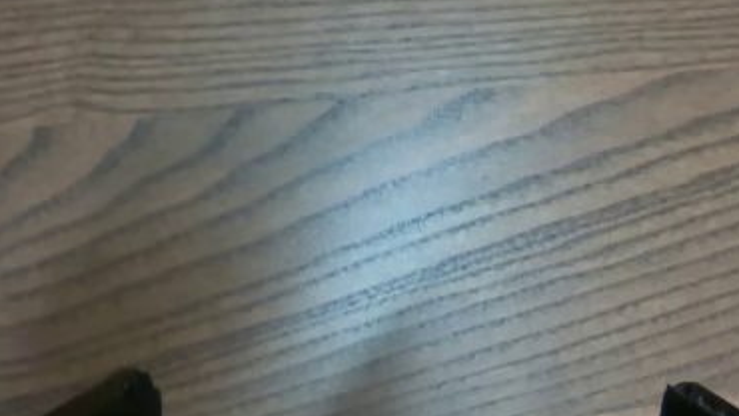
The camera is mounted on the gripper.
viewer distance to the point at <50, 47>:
21.3 centimeters
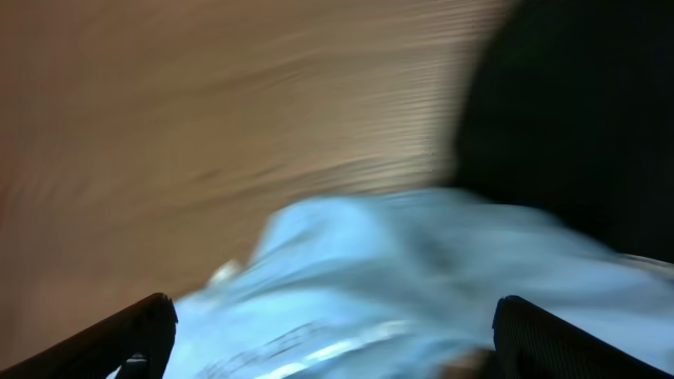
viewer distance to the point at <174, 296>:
38.3 centimeters
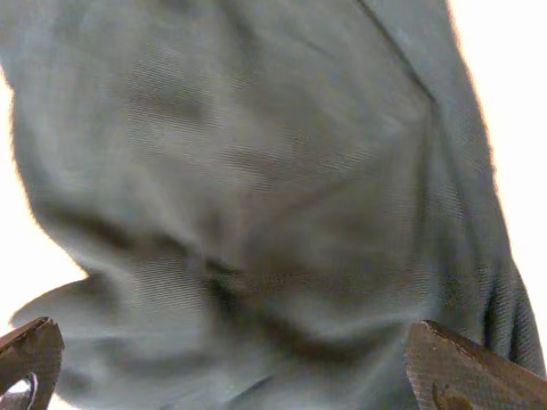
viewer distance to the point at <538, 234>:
12.5 centimeters
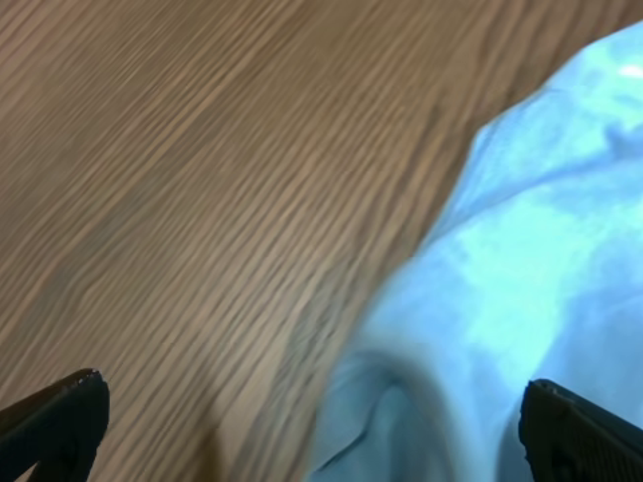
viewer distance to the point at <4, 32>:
24.7 centimeters
